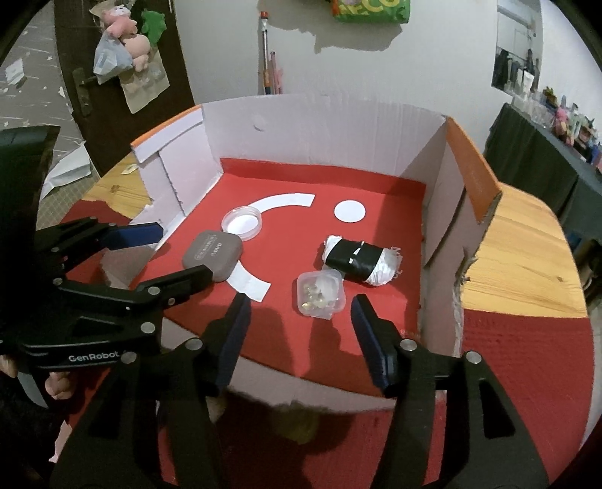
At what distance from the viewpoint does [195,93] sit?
123.0 cm

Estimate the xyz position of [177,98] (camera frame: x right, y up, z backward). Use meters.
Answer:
(-0.780, 0.907, -1.133)

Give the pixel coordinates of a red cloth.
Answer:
(527, 376)

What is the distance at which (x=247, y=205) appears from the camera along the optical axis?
0.26 metres

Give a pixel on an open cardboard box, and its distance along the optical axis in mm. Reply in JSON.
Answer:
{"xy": [320, 124], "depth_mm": 218}

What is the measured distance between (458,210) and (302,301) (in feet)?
0.42

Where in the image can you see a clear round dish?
(242, 222)

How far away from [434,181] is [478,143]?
1.15 metres

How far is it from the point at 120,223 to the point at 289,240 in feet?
0.85

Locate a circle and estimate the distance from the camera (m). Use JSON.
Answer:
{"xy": [350, 211], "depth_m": 0.235}

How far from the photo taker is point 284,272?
195 mm

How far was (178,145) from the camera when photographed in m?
0.22

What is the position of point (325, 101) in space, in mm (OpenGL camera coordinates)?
(26, 136, -199)

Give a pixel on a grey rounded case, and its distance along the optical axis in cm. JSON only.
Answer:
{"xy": [213, 256], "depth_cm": 18.6}

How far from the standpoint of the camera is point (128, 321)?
0.08 m

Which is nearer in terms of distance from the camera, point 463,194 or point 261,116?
point 463,194

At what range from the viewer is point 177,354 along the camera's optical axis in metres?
0.06

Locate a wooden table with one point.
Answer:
(519, 263)

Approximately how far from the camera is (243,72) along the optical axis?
3.449ft

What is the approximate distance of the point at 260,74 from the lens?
103.9 cm

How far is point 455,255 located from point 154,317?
0.18 metres

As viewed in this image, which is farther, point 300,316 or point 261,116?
point 261,116

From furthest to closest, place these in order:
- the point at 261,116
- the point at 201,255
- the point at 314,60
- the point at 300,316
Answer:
the point at 314,60 → the point at 261,116 → the point at 201,255 → the point at 300,316
